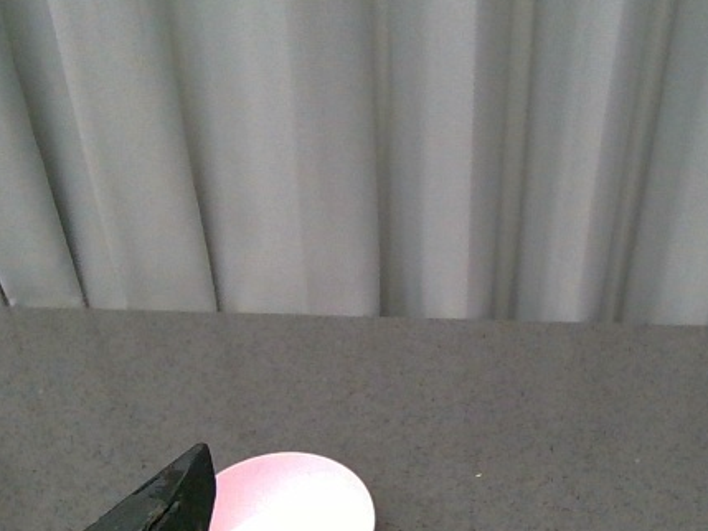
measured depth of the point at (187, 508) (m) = 0.09
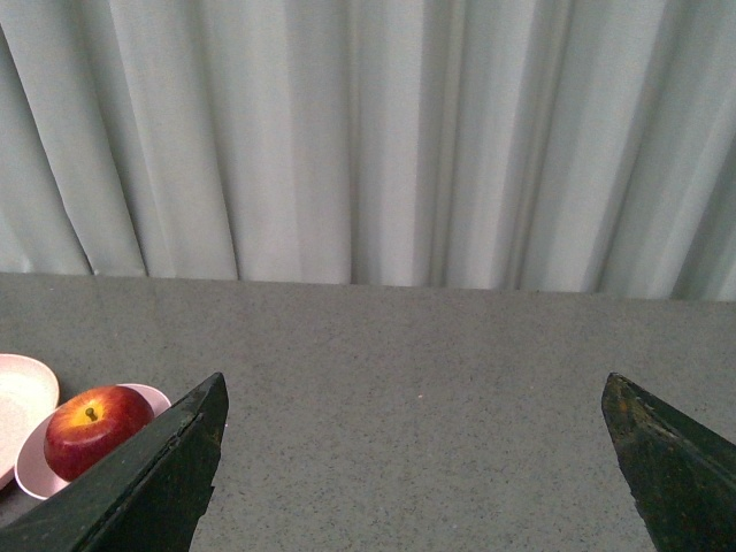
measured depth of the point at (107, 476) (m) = 0.07
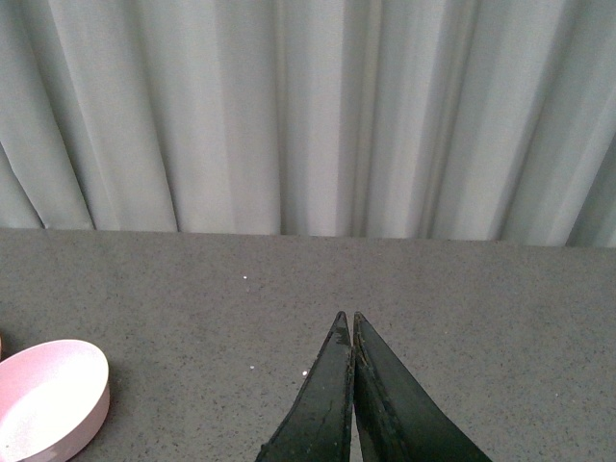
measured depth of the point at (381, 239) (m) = 0.65
